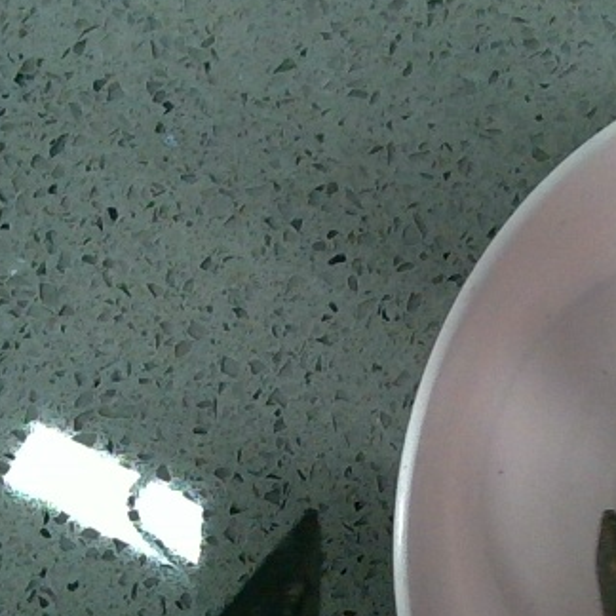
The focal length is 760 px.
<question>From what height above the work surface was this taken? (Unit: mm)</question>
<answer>The camera is at 127 millimeters.</answer>
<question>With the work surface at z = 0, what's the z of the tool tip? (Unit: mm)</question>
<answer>The tips are 26 millimeters up.</answer>
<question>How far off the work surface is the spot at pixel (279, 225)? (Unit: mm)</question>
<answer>Its height is 0 millimeters.</answer>
